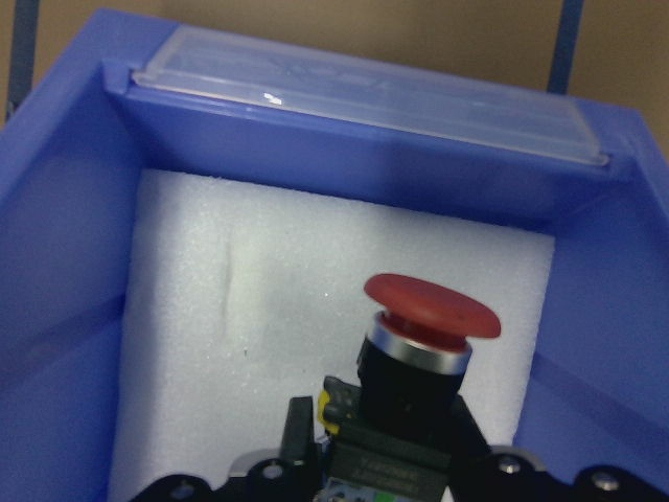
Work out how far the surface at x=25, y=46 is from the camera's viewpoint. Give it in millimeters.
That's 208 mm.
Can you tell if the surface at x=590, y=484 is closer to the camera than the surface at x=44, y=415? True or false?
true
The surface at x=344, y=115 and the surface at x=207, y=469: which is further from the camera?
The surface at x=207, y=469, I'd say.
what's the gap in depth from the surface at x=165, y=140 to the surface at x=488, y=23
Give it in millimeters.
It's 51 mm deeper.
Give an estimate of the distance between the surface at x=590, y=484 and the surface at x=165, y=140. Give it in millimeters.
Looks like 162 mm.
